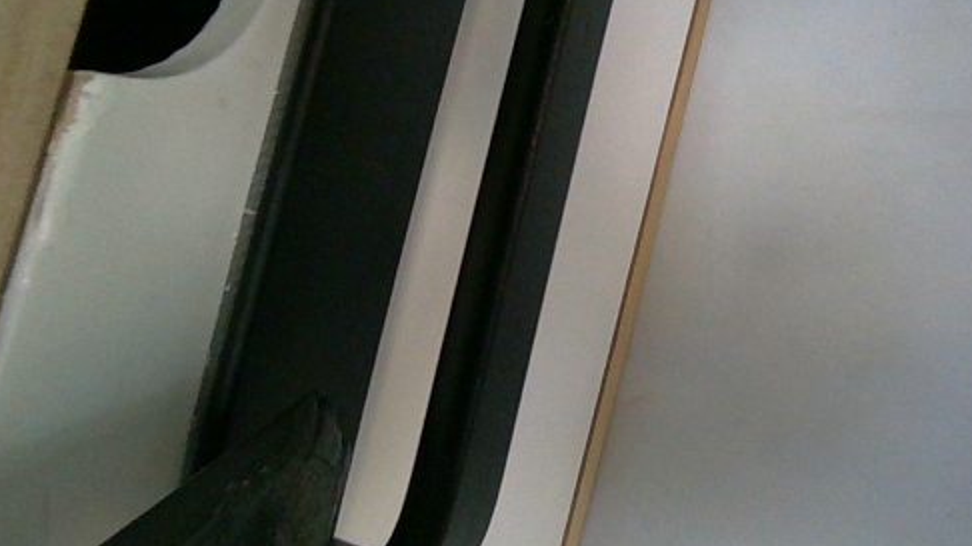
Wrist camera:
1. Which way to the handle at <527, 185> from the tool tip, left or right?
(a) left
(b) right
a
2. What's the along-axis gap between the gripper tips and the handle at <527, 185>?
10 millimeters
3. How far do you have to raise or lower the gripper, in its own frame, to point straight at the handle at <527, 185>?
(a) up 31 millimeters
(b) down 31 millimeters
a
